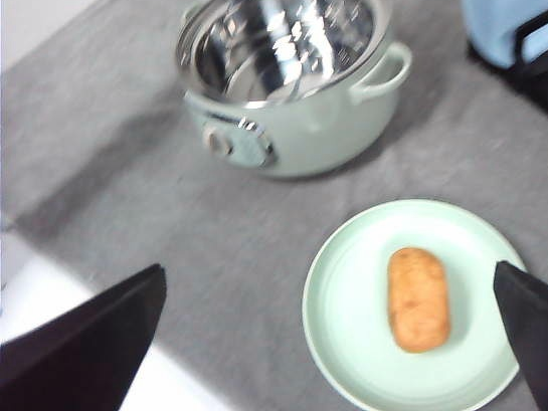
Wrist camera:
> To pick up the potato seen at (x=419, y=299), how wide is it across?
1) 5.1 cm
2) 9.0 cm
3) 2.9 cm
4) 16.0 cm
1
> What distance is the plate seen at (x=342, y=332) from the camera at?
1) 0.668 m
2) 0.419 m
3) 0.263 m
2
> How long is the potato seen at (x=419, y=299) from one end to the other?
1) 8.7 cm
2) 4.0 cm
1
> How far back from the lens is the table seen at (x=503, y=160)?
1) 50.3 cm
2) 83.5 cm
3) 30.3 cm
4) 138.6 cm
1
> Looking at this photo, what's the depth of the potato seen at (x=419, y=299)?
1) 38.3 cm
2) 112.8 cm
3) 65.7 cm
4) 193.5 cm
1
